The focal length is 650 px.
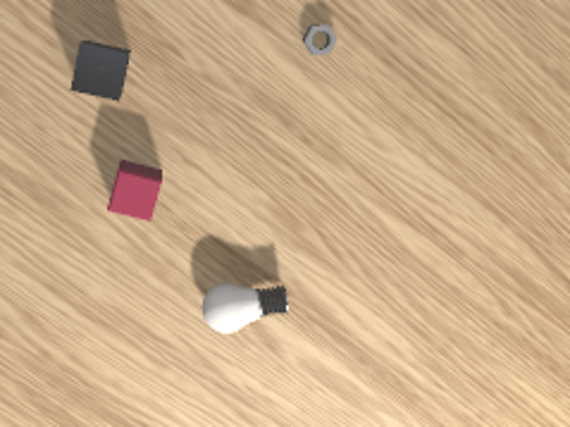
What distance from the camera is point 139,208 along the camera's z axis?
0.930 feet

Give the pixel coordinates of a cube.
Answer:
(134, 189)

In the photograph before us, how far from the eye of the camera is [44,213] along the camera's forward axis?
0.297 m

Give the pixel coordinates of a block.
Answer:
(101, 70)

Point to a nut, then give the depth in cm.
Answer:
(330,39), 28.9 cm

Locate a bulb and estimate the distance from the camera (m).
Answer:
[242,306], 0.306 m

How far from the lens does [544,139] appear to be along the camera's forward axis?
1.079 feet

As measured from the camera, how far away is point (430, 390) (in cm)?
36.2

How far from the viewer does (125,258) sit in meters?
0.310

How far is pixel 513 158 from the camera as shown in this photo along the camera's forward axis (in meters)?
0.329
